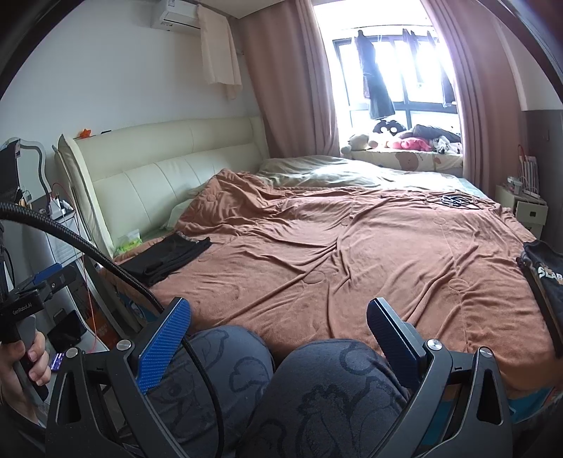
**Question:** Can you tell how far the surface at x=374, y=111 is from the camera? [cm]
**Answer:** 170.7

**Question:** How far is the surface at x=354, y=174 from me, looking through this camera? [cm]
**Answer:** 130.1

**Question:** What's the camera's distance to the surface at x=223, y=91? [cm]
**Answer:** 164.1

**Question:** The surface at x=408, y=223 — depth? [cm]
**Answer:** 72.0

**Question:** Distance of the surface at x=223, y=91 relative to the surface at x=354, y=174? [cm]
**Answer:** 138.6

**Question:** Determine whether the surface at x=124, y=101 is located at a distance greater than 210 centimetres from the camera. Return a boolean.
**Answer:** false

